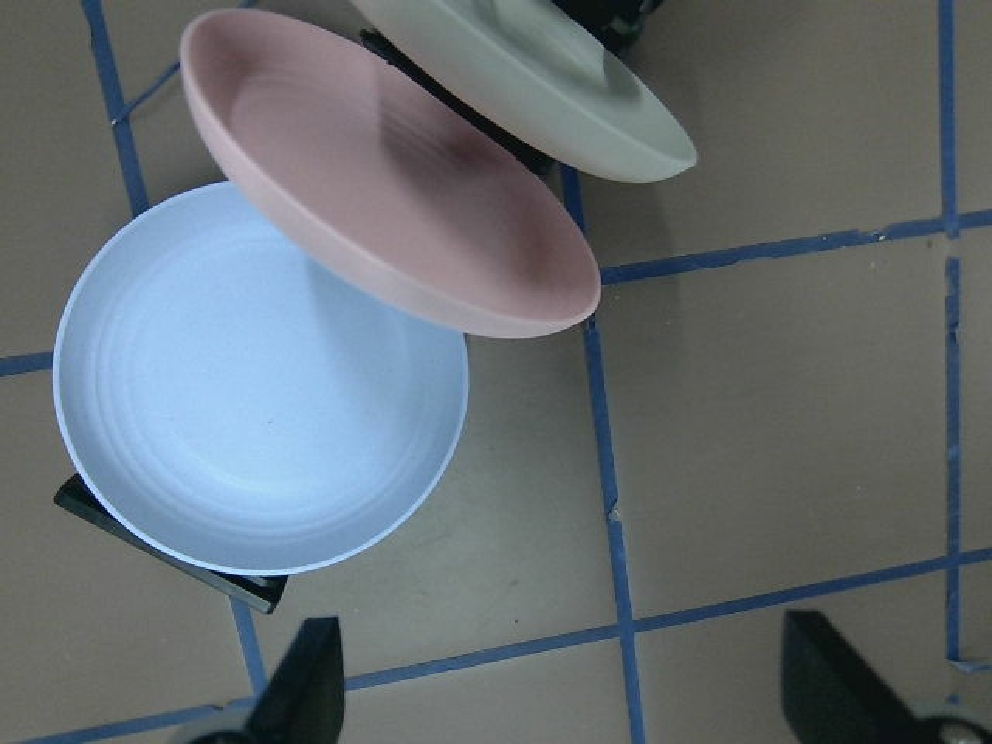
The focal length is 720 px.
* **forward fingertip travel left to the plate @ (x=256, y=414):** 23.3 cm
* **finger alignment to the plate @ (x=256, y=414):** left by 14.7 cm / up by 0.9 cm
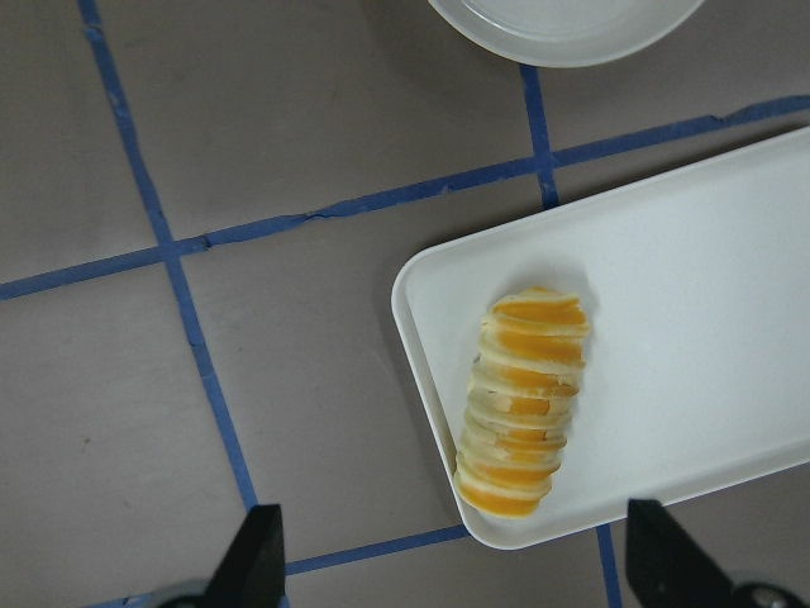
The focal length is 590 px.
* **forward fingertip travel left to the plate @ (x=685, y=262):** 22.3 cm
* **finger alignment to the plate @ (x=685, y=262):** right by 16.4 cm / up by 6.0 cm
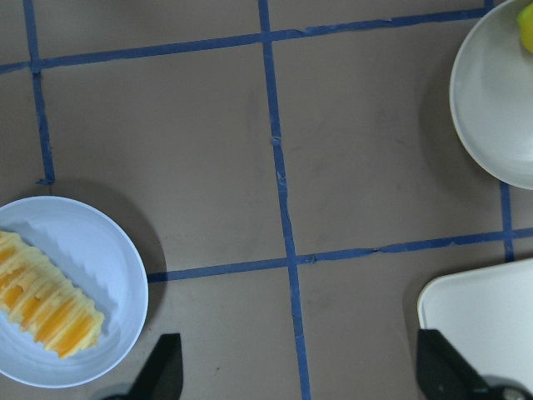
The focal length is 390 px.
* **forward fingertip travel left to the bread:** 20.9 cm
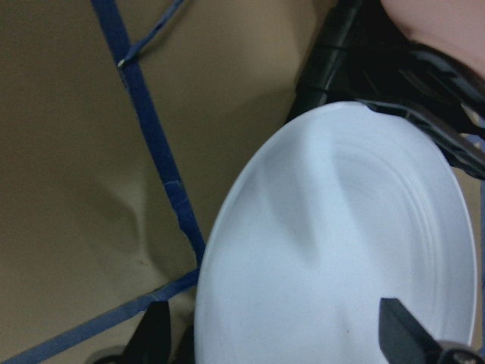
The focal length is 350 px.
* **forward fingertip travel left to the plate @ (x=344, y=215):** 4.7 cm
